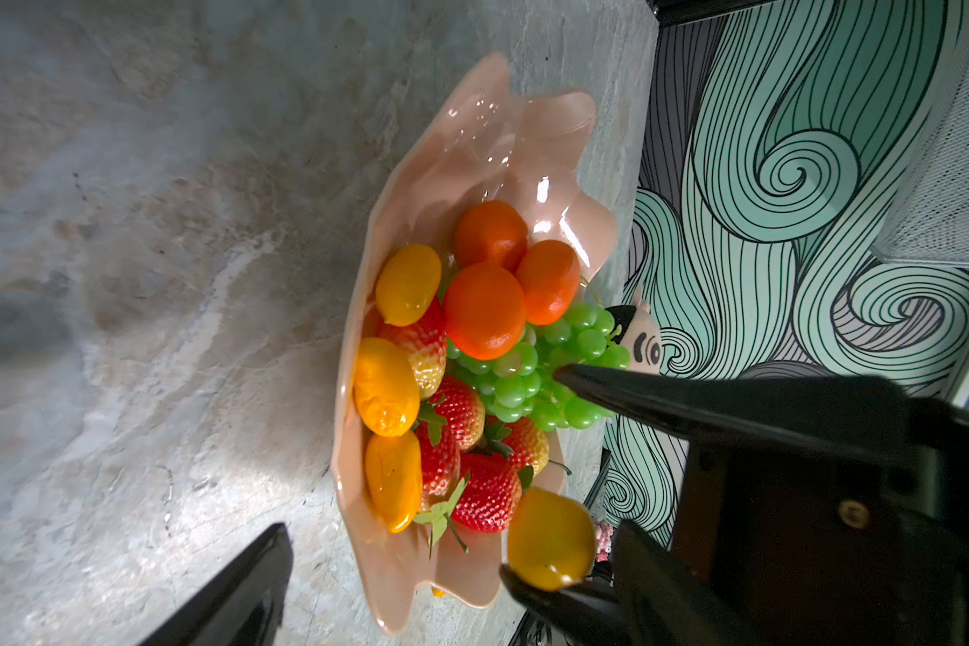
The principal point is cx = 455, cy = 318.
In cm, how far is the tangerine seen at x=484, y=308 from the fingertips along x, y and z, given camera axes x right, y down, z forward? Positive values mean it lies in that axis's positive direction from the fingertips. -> (1.6, -6.0, 7.2)
